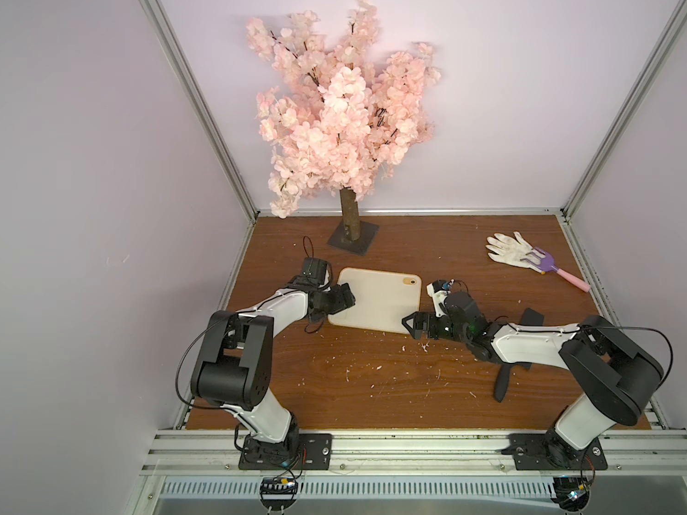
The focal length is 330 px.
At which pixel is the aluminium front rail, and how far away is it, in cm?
(413, 454), 76.0 cm
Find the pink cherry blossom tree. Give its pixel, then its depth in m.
(335, 142), 0.658 m
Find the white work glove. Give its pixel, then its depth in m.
(503, 249), 1.122 m
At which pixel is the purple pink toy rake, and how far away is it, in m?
(547, 264), 1.068 m
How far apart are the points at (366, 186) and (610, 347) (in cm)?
64.2
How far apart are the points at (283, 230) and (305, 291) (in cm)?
55.1
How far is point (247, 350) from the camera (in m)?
0.48
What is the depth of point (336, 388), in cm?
84.5
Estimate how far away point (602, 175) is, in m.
1.09
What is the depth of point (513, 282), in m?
1.05
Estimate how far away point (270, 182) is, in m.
0.80
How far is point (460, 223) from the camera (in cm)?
122.0
